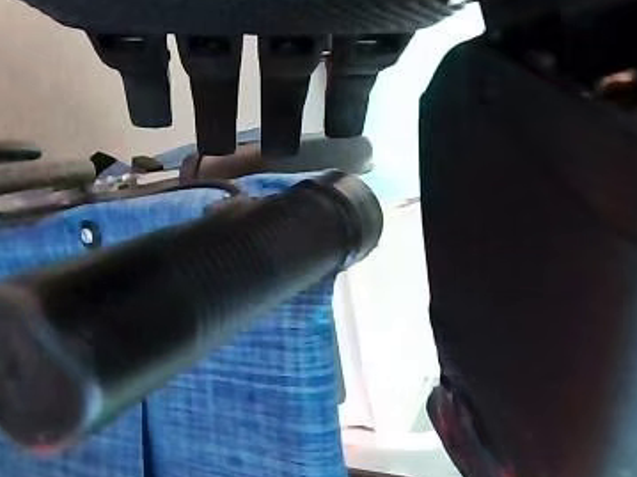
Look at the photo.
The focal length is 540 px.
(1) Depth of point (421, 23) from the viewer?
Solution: 3.2 inches
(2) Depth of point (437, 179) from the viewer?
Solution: 2.9 inches
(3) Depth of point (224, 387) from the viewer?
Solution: 9.2 inches
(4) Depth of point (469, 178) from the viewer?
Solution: 2.7 inches
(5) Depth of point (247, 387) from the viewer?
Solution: 9.0 inches
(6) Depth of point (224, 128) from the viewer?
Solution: 5.4 inches
